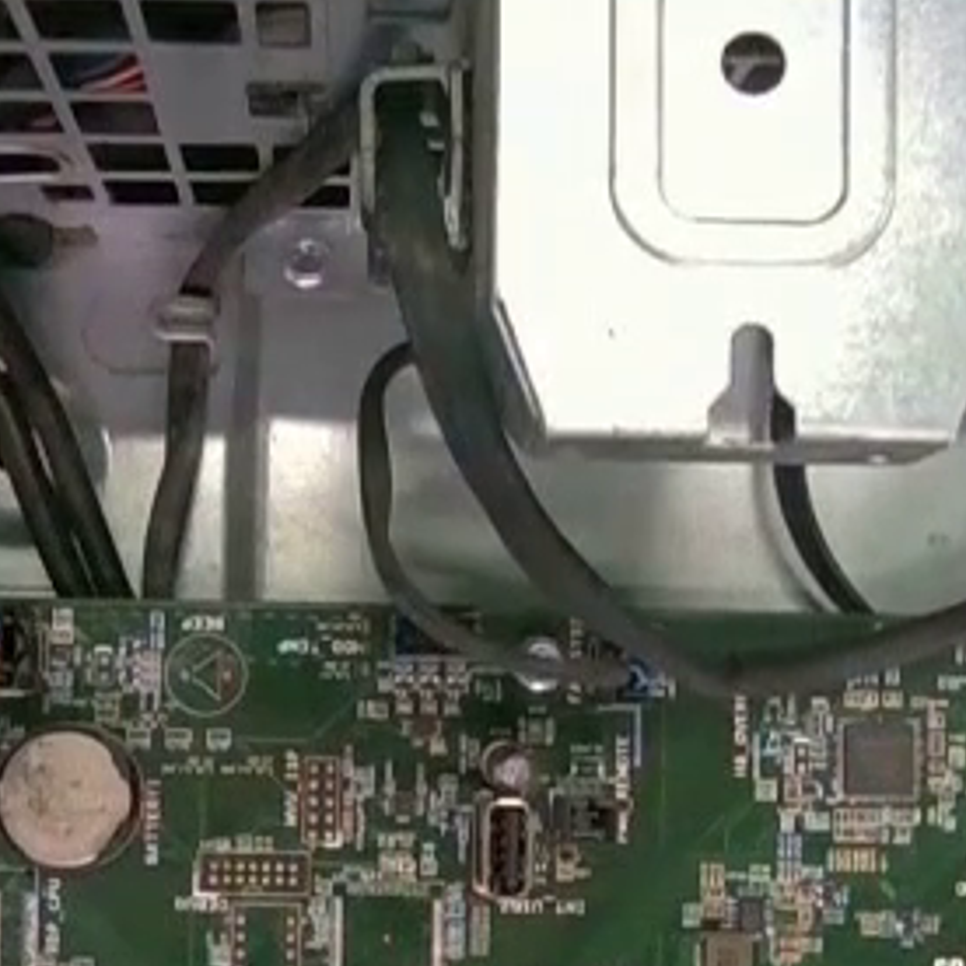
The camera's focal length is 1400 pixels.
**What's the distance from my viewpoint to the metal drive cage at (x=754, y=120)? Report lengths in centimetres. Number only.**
13.0

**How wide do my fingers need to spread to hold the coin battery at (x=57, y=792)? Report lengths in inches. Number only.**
0.9

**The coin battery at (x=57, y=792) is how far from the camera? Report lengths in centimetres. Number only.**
20.5

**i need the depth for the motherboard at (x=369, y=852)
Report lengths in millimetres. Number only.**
210

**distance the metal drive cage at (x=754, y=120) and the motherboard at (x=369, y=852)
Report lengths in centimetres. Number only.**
11.7

